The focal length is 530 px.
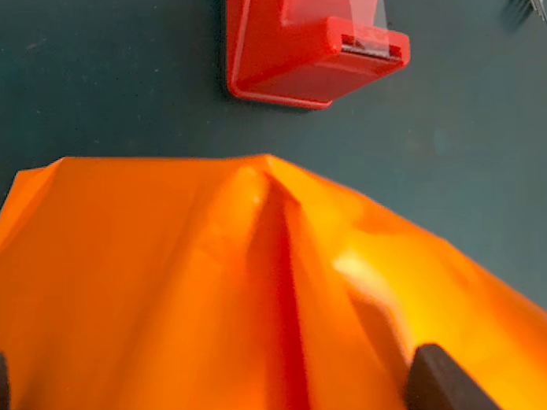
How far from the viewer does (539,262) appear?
1.236 feet

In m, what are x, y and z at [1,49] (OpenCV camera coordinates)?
(-0.104, -0.055, 0.185)

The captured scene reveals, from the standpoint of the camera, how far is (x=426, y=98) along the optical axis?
32.6 centimetres

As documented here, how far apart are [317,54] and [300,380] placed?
0.13 meters

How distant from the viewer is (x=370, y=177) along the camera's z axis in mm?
295

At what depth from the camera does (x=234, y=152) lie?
0.803 feet

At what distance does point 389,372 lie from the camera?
9.8 cm

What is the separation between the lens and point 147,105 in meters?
0.22

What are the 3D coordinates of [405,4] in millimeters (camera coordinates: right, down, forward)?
(80, -116, 321)

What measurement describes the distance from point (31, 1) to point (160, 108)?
68mm

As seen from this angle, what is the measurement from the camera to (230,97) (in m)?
0.24

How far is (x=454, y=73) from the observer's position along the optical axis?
34.2 cm

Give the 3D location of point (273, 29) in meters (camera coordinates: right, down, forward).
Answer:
(-0.001, -0.070, 0.216)

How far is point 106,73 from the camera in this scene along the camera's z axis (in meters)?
0.21
